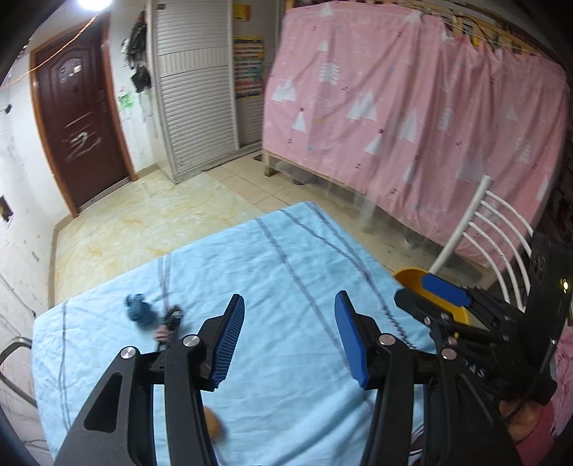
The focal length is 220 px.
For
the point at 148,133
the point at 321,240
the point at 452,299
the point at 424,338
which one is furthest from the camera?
the point at 148,133

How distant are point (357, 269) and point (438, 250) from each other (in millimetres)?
1260

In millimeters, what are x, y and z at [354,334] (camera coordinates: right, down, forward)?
(28, 37, 83)

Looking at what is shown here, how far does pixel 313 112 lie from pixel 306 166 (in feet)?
1.321

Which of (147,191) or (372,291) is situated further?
(147,191)

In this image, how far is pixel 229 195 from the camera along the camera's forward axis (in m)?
1.697

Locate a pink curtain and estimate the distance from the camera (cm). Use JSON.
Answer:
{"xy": [412, 118], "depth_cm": 91.9}

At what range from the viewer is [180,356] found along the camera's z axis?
0.065 metres

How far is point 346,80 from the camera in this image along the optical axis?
1059 mm

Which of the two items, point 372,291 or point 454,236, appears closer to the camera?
point 372,291

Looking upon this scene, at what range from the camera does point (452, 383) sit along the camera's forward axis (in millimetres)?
47

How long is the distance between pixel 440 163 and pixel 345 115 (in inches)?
25.44

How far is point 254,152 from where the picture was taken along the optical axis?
2.283m

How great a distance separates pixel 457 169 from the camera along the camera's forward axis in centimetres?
88.6

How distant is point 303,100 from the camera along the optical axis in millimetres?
1279

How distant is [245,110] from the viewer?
1.957 m

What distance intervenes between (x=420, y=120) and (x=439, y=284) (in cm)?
113.2

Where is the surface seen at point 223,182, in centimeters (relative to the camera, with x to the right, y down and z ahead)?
(-56.7, -53.7, 183.1)
